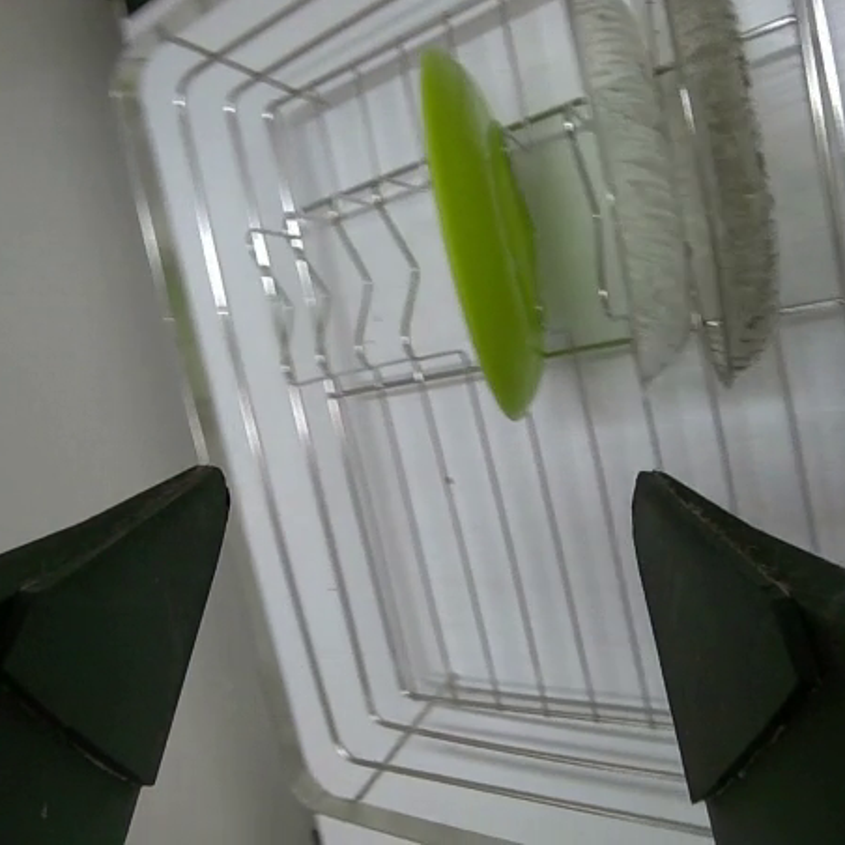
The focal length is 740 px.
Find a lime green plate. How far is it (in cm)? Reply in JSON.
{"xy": [486, 258], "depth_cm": 24.1}
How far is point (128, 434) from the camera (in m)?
0.520
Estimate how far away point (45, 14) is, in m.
0.499
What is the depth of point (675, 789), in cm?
38.6
